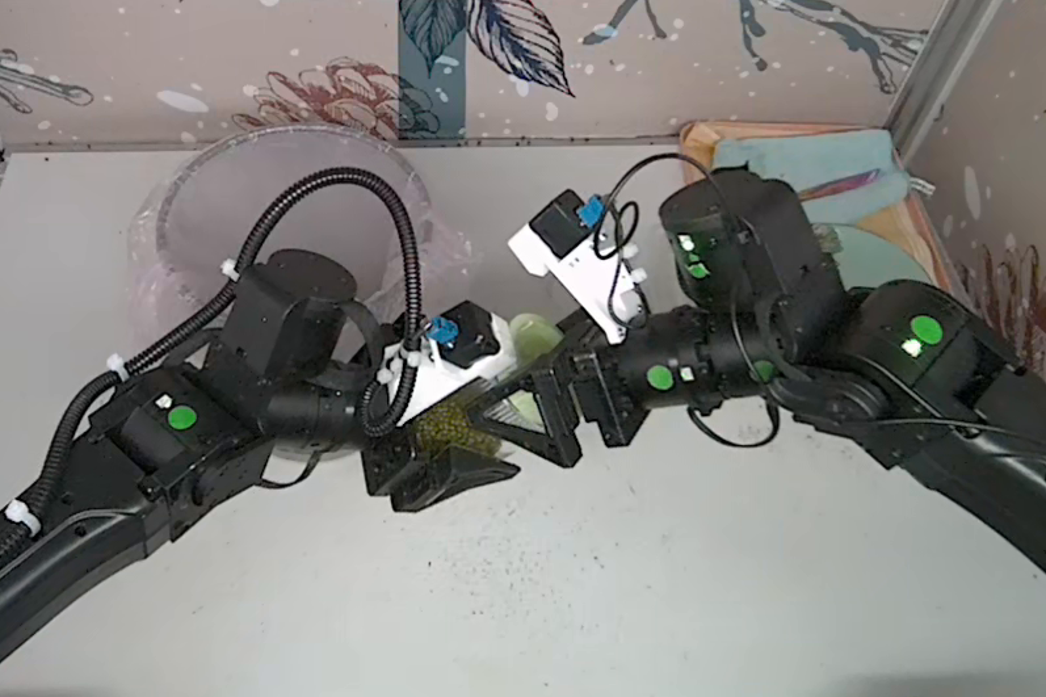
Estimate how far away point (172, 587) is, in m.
0.88
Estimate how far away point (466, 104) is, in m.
1.25
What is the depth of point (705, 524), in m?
0.92
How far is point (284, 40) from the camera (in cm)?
117.4
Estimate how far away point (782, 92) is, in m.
1.24
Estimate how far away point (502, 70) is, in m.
1.22
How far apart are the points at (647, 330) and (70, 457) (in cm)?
33.5
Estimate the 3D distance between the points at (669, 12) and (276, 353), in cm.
80.7
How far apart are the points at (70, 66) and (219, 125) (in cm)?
19.9
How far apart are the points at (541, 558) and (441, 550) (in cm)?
9.3
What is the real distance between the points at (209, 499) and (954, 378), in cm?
38.7
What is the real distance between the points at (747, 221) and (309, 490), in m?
0.34
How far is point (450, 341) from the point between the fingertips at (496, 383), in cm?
8.9
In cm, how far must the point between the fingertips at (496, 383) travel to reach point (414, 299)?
11.2
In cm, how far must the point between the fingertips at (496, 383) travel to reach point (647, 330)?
12.3
